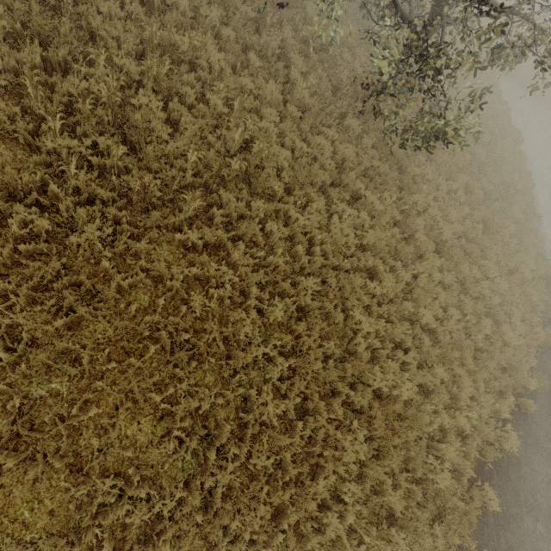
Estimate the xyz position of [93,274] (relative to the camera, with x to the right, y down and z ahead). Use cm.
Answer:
(-287, -2, 434)

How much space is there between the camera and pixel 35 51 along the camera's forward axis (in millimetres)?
4824

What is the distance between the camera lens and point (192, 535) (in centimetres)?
385

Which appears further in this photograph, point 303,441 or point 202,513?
point 303,441

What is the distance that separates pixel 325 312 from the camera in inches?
251

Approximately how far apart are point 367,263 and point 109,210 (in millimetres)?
5949

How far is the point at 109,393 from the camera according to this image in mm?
3930

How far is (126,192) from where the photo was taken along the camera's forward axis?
498 centimetres

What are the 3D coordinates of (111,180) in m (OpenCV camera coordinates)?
(-2.90, -1.68, 4.86)

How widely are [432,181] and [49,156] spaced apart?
39.2 feet

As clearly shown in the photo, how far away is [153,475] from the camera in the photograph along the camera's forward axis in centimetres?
386

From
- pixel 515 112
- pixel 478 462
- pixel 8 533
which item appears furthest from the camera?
pixel 515 112

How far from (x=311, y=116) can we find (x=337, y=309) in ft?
18.6

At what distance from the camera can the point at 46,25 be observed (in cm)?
510

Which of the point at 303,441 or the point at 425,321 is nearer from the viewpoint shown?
the point at 303,441

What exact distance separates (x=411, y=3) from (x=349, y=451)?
42.0 feet

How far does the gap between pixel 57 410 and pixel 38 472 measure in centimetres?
70

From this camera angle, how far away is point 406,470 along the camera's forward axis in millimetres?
5992

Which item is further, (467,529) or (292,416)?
(467,529)

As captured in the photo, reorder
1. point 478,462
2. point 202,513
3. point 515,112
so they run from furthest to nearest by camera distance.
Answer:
point 515,112 → point 478,462 → point 202,513

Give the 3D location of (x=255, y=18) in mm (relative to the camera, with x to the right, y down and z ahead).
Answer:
(-625, -7943, 8516)

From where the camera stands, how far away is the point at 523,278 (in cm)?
1192

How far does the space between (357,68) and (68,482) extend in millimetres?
13762
